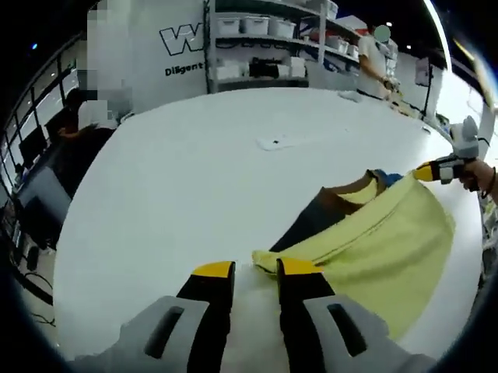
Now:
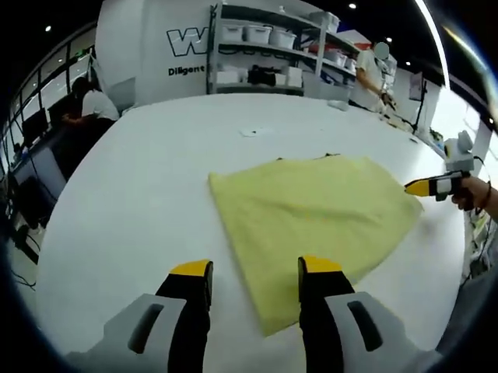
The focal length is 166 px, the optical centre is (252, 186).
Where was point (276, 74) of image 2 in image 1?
[278, 66]
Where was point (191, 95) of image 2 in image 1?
[192, 95]
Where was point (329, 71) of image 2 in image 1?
[331, 59]
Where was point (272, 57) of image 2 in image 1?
[272, 48]
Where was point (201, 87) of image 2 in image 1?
[201, 85]
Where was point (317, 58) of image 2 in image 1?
[318, 46]
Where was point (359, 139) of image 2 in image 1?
[382, 138]
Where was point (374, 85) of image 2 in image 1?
[378, 72]
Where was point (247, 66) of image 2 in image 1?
[248, 59]
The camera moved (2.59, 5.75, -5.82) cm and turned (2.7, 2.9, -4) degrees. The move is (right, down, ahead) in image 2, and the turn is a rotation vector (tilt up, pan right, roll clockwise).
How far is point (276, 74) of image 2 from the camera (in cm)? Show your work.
In image 1: (278, 66)
Lens distortion: too large to triangulate
Depth by eye ≈ 184.5 cm
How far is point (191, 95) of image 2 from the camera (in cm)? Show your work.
In image 1: (192, 95)
Lens distortion: too large to triangulate
Depth by eye ≈ 202.6 cm
